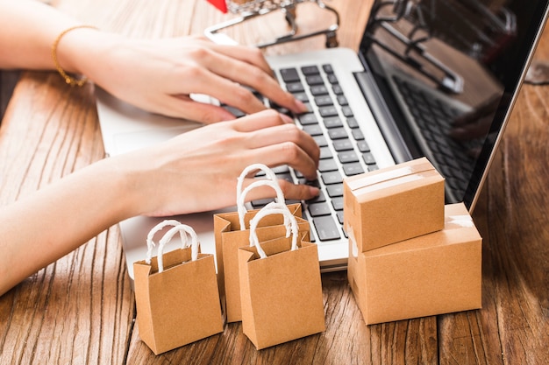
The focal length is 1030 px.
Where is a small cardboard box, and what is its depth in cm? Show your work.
Pixel: (421, 273)
Endpoints: (354, 296), (481, 250)
Apparent size = sqrt((481 - 354)**2 + (296 - 250)**2) = 135 px
Physical size ~ 10.9 cm
Distance from the camera = focal length * physical size / apparent size = 1030 * 10.9 / 135 = 83.2 cm
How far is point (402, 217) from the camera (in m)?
0.817
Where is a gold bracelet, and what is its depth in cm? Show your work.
Pixel: (56, 60)
Endpoints: (66, 29), (70, 85)
Apparent size = sqrt((70 - 66)**2 + (85 - 29)**2) = 56 px
Physical size ~ 6.4 cm
Distance from the camera = focal length * physical size / apparent size = 1030 * 6.4 / 56 = 117.7 cm
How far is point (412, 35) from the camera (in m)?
1.117
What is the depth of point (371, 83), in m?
1.138
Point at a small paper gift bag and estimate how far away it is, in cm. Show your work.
Pixel: (239, 237)
Endpoints: (227, 321), (273, 172)
Apparent size = sqrt((273 - 227)**2 + (321 - 172)**2) = 156 px
Physical size ~ 12.6 cm
Distance from the camera = focal length * physical size / apparent size = 1030 * 12.6 / 156 = 83.2 cm
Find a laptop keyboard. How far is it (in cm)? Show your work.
Pixel: (331, 143)
Endpoints: (318, 66), (334, 239)
Apparent size = sqrt((334 - 318)**2 + (239 - 66)**2) = 174 px
Physical size ~ 17.9 cm
Distance from the camera = focal length * physical size / apparent size = 1030 * 17.9 / 174 = 106.0 cm
